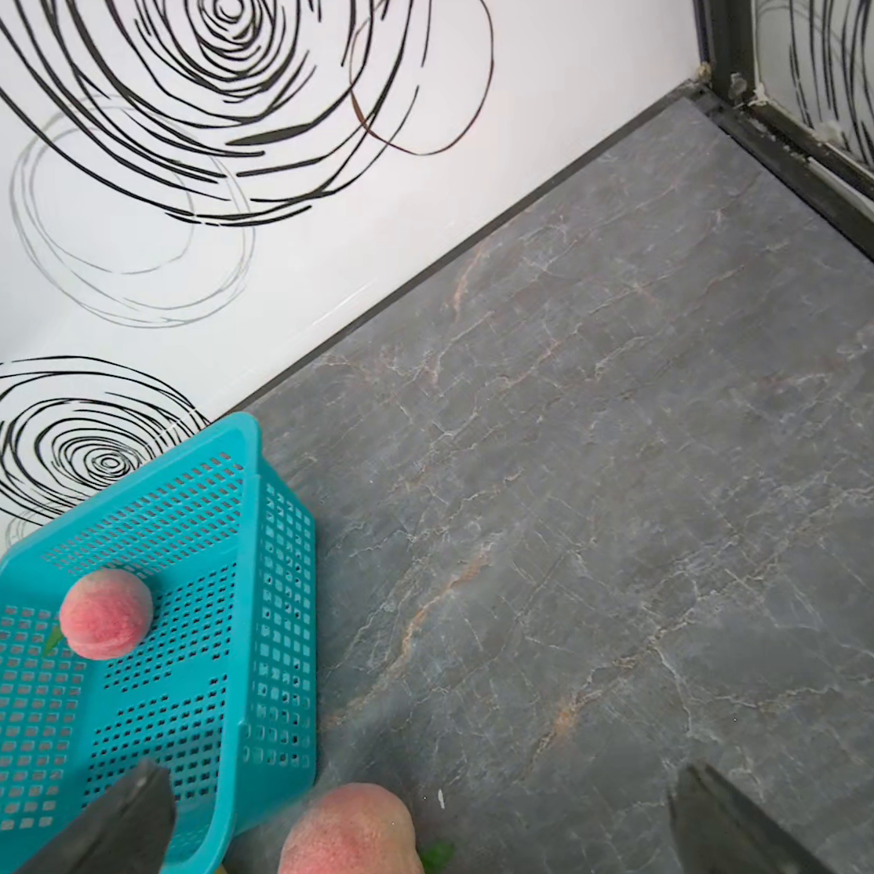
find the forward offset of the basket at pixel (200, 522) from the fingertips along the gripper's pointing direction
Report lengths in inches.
About 12.5 inches
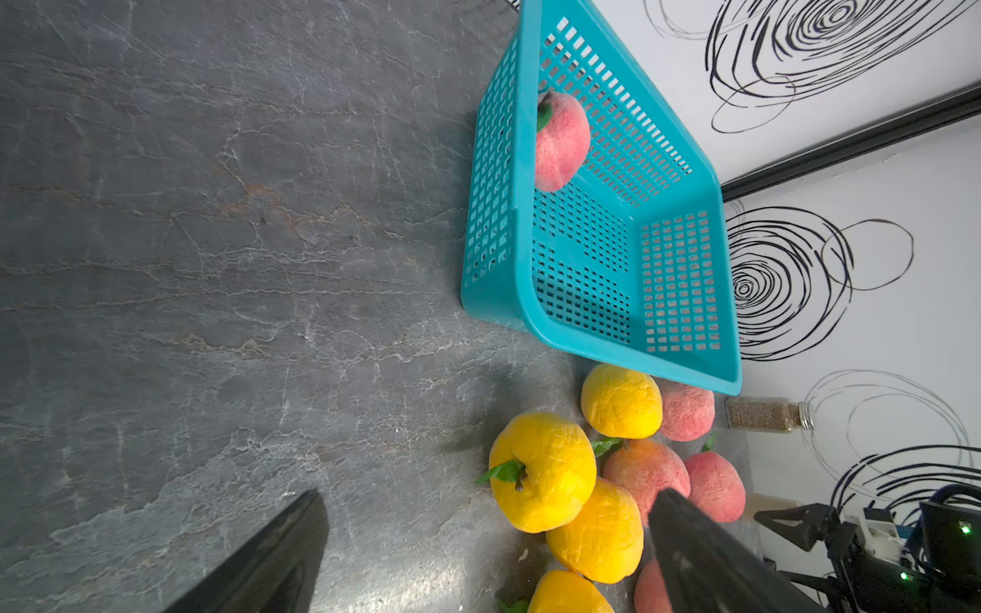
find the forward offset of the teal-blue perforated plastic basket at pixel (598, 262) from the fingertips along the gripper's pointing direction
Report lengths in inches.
About 12.9 inches
